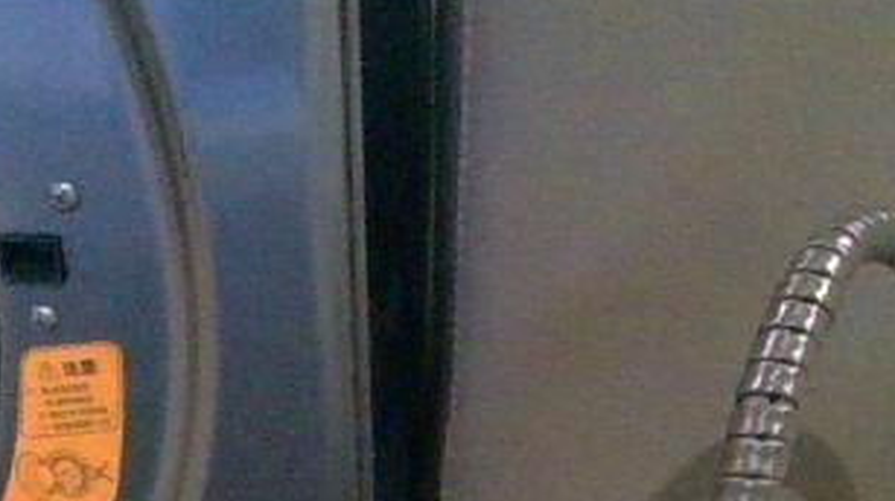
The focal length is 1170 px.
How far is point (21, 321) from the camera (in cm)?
32.9
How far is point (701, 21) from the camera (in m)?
0.29
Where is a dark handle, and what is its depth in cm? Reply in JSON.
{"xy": [881, 240], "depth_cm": 22.8}
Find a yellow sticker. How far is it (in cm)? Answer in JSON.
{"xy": [71, 388], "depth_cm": 33.8}
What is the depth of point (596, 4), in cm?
29.1
